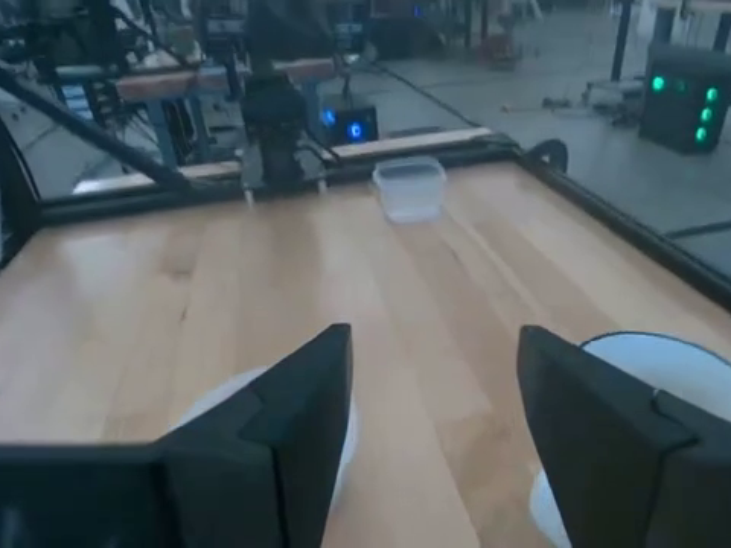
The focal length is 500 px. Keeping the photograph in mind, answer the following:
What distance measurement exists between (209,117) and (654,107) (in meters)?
3.442

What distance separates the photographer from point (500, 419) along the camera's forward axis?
34.3 cm

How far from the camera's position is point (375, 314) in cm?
46.6

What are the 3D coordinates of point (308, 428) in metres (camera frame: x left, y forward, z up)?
(0.008, 0.069, -0.022)

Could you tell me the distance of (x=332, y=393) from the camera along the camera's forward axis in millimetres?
83

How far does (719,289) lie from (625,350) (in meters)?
0.272

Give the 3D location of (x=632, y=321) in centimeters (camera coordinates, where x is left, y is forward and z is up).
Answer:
(-23.7, 42.4, -4.3)

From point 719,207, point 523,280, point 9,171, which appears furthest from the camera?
point 719,207

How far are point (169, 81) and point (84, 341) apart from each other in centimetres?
173.2

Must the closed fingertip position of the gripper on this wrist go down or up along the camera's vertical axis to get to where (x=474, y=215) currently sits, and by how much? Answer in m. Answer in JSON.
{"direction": "up", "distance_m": 0.095}

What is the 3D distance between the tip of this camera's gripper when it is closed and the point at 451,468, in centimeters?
23.4

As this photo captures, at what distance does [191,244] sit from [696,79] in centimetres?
419.9

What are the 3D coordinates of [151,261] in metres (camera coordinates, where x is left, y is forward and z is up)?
(0.253, 0.594, 0.015)

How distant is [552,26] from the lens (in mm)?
4763

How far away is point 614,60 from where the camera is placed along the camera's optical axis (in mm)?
4547

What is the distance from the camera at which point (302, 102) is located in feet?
2.294

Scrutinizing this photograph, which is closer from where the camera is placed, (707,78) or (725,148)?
(707,78)

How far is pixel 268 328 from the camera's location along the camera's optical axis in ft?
1.514

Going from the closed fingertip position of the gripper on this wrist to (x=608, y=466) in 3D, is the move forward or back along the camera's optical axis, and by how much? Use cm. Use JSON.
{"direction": "back", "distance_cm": 3.9}

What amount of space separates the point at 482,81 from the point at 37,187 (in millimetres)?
4542

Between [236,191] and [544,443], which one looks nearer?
[544,443]

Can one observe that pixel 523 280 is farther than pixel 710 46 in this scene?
No

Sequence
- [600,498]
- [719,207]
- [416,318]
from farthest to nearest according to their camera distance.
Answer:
1. [719,207]
2. [416,318]
3. [600,498]

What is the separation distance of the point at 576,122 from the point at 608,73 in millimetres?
553

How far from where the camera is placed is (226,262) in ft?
1.889

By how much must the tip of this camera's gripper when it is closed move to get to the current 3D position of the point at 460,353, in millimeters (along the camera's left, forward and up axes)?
(-64, 299, -48)

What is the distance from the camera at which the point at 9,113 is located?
64.3 cm
